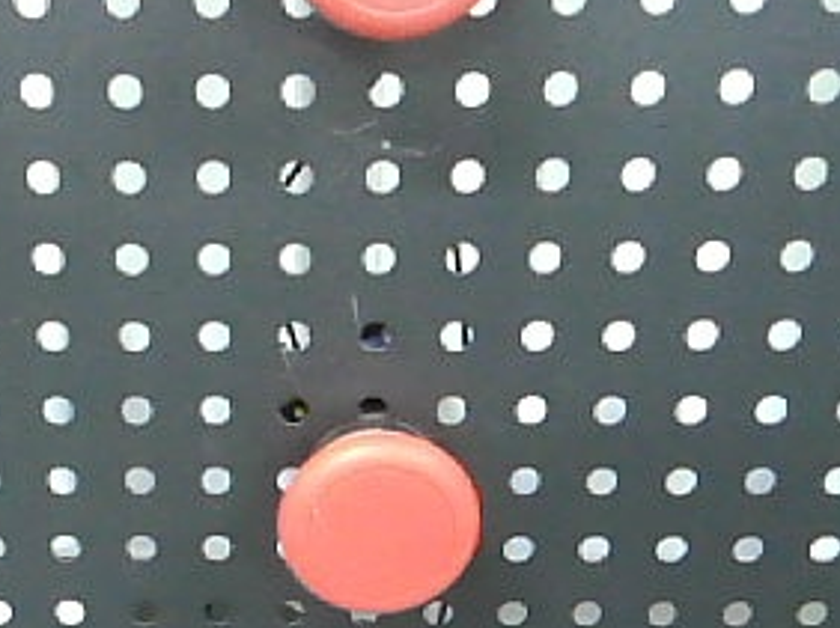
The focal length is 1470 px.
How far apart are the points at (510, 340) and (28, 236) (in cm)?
9.5
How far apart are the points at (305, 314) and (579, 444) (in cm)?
6.2
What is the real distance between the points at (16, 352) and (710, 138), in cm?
13.8
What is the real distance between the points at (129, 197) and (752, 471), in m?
0.137
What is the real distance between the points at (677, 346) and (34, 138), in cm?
13.0
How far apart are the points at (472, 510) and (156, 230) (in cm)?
8.0
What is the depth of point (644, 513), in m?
0.302
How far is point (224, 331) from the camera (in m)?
0.287
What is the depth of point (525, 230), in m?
0.277
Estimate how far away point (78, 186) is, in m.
0.274
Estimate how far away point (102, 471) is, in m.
0.300
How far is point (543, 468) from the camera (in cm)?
29.6
